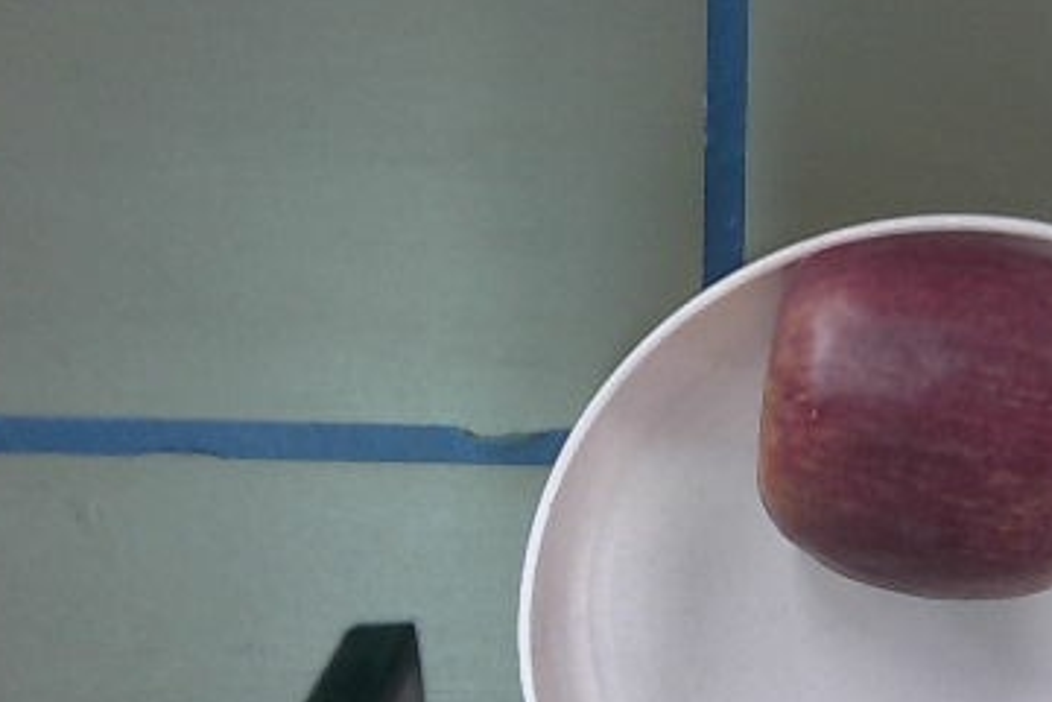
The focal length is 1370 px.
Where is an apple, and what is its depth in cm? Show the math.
Pixel: (936, 367)
Edges: (923, 595), (947, 236)
Span in pixels = √((947 − 923)² + (595 − 236)²) = 360 px
True span ≈ 7.1 cm
Distance = focal length × true span ÷ span in pixels = 1370 × 7.1 ÷ 360 = 27.0 cm
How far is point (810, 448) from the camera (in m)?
0.257
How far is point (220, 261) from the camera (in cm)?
33.1
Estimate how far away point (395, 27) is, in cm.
32.2
